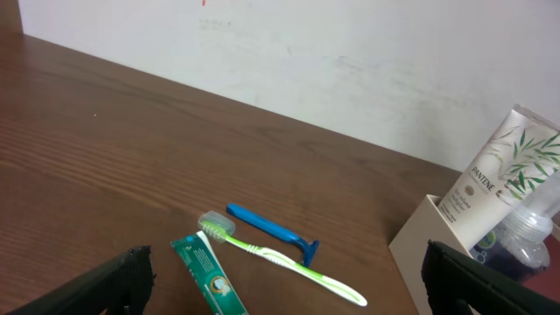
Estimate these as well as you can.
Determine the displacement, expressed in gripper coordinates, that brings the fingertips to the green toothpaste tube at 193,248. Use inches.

3.3 in to the left / 4.9 in down / 5.3 in forward

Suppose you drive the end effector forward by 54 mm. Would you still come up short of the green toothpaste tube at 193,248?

Yes

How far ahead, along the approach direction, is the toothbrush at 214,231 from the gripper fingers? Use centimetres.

16.0 cm

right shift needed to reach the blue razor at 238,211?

No

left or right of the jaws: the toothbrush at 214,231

Left

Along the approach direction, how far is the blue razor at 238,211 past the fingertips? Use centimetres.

19.8 cm

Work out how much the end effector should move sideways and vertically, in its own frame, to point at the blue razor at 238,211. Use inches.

2.0 in to the left / 5.0 in down

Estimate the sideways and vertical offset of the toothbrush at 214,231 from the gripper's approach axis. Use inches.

2.7 in to the left / 4.9 in down

